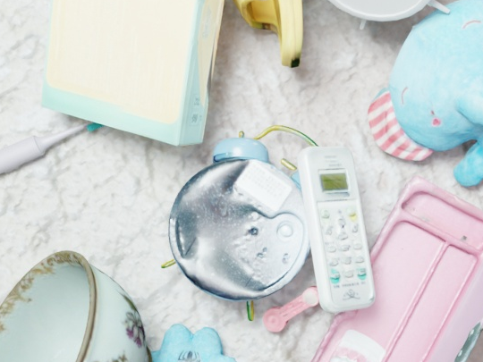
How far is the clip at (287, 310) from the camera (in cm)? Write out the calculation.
Edges: (264, 326), (318, 293)
Physical size ≈ 5.4 cm
Size in the image = √((318 - 264)² + (326 - 293)²) = 63 px
Focal length ≈ 820 px
Distance = focal length × physical size / size in the image = 820 × 5.4 / 63 = 70.3 cm
